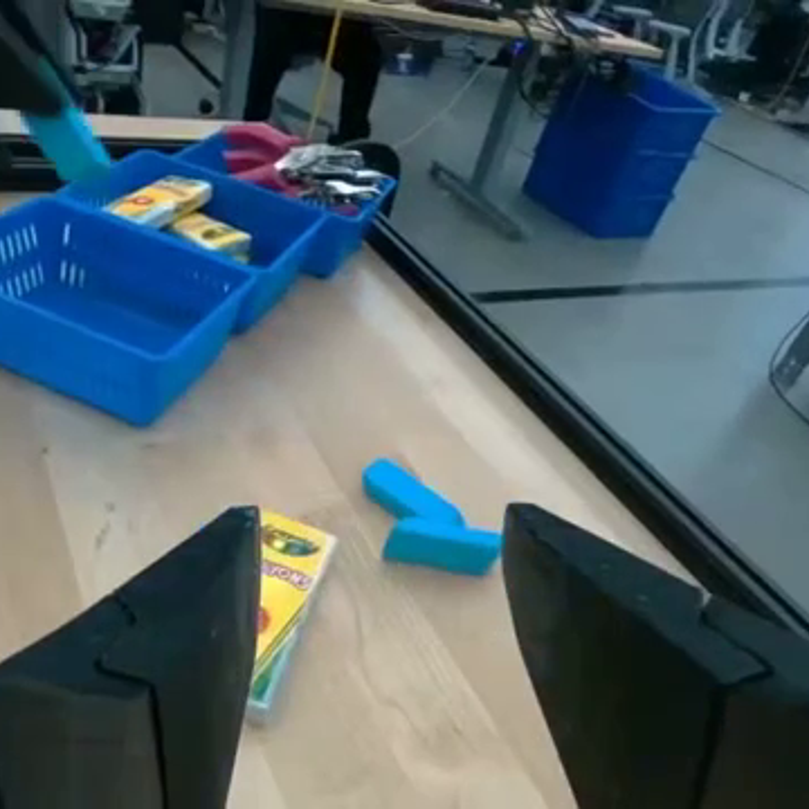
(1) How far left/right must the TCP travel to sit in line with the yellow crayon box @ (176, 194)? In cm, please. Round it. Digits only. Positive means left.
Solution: +11
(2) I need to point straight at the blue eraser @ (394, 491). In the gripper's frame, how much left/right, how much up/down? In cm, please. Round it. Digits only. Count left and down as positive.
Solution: -3, +12
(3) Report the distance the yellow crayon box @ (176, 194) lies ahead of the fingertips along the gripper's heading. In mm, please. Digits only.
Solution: 425
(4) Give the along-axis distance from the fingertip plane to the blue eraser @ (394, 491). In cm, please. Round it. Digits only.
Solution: 24
